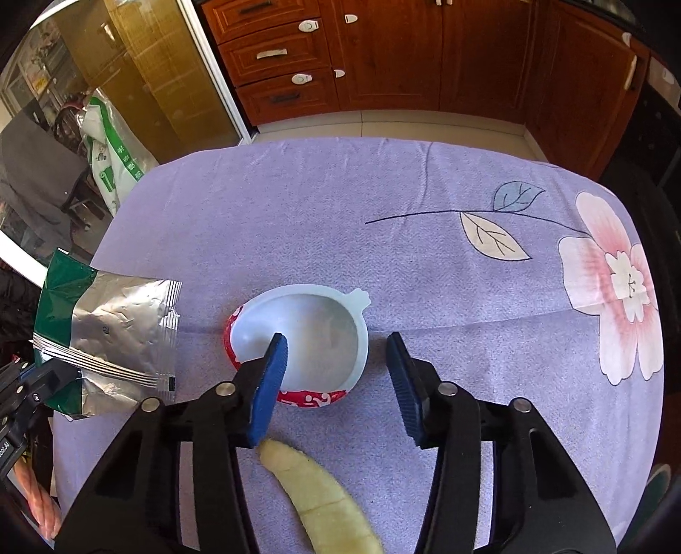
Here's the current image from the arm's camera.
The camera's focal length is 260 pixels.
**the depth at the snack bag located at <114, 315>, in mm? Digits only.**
96

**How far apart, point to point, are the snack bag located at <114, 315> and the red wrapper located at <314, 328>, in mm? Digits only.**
106

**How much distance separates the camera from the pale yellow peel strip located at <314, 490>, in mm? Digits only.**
91

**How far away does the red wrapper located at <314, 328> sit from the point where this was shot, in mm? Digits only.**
120

